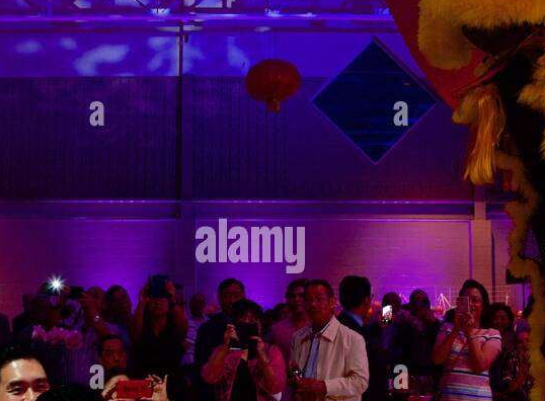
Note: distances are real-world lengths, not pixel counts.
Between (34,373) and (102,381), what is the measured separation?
254 centimetres

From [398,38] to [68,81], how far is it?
4993 mm

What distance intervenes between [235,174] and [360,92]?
7.42ft

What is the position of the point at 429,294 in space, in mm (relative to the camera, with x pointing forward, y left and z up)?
(11487, -2274, -1377)

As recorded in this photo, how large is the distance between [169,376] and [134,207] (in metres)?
6.58

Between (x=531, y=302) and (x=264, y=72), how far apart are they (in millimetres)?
6682

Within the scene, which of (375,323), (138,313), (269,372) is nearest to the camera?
(269,372)

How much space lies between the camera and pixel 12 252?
1136cm

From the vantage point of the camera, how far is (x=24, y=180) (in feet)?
38.1

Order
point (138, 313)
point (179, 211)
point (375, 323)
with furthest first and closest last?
point (179, 211) > point (375, 323) > point (138, 313)

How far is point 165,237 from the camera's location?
11429 mm

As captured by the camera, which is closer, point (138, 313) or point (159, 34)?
point (138, 313)

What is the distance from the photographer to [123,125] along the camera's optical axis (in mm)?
11865

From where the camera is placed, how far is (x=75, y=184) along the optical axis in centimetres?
1162

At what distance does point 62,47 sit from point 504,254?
23.8 feet

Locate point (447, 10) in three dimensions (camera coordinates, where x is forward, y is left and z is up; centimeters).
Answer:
(202, -43, 46)

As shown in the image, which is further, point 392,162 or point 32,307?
point 392,162

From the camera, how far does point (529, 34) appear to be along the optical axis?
6.73 feet

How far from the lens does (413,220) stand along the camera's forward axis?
11.7 meters

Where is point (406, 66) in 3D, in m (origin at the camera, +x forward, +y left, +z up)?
(12.22, -2.00, 1.97)

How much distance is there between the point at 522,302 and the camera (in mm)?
11316

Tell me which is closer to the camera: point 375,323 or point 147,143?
point 375,323

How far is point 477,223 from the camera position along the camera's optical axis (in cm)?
1162
